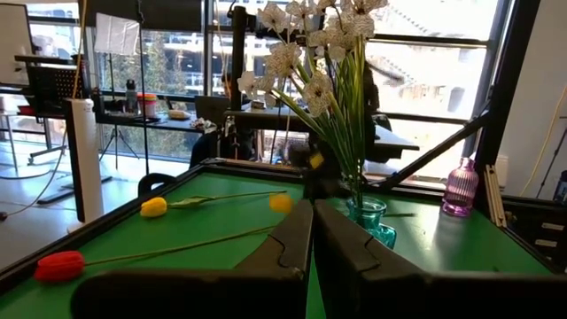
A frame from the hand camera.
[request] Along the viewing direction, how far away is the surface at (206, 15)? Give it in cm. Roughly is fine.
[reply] 320cm.
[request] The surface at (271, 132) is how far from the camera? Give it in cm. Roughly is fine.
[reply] 131cm.
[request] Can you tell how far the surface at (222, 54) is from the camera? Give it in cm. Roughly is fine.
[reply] 306cm.
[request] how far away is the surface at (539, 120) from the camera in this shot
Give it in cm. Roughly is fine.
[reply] 282cm.
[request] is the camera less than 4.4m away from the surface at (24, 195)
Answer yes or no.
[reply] Yes.
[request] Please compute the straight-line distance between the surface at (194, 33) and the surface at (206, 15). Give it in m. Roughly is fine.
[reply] 0.25m.
